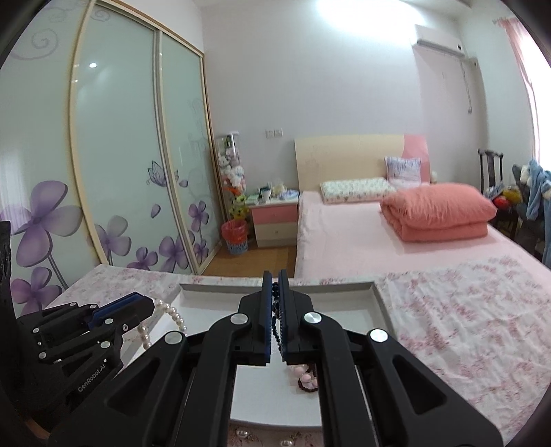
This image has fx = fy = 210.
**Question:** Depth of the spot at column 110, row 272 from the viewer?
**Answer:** 0.46 m

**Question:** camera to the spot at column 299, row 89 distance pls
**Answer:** 1.86 m

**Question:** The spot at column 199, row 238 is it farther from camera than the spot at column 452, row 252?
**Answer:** Yep

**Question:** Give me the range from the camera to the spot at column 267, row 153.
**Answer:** 2.15 m

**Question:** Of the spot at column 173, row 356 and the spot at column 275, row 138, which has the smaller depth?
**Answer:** The spot at column 173, row 356

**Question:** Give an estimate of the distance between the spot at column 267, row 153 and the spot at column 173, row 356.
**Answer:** 2.23 m

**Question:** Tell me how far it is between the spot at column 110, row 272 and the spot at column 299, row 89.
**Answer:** 2.19 m

